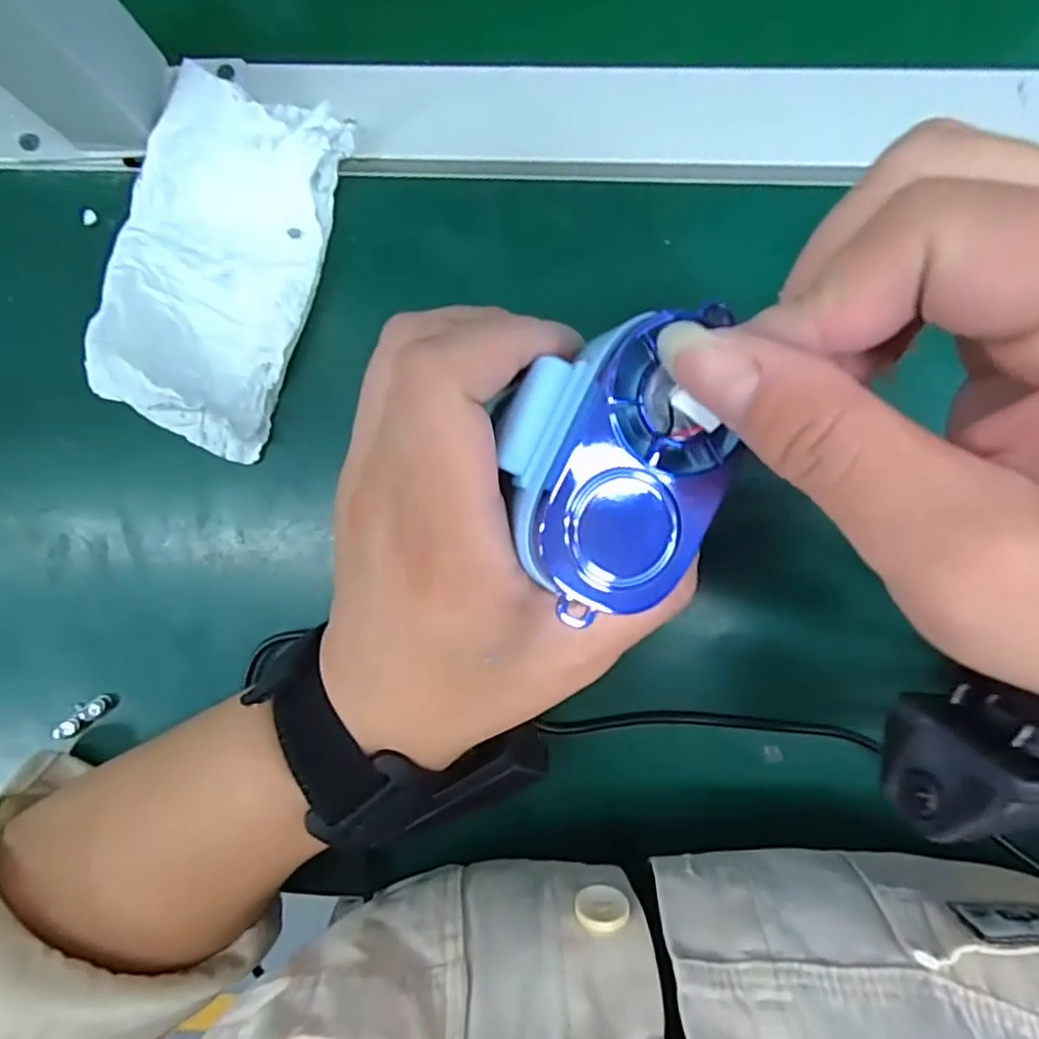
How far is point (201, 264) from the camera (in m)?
0.241
